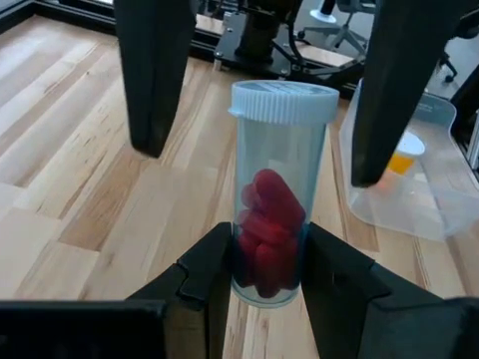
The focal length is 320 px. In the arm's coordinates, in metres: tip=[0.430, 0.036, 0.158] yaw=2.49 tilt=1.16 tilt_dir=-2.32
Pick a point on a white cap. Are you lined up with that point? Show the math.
White cap: pixel (283, 103)
Where the gripper would land if lowered vertically: (268, 238)
Offset right in the image ≈ -0.009 m (as if seen from straight overhead; perspective puts the point's pixel right of the landing spot)
Offset up in the image ≈ 0.003 m
Image right, in the arm's axes = (cos(yaw), sin(yaw)) = (cos(2.49), sin(2.49)) = (-0.795, 0.606)
Image up, in the arm's axes = (-sin(yaw), cos(yaw)) = (-0.606, -0.795)
Move = offset right · image right + offset up · image up = -0.009 · (-0.795, 0.606) + 0.003 · (-0.606, -0.795) = (0.005, -0.008) m
Target = tip + move = (0.430, 0.036) + (0.005, -0.008) = (0.435, 0.028) m
Distance to move = √(0.005² + (-0.008)²) = 0.009 m
Lined up (within 0.02 m)? 0.009 < 0.02, so yes
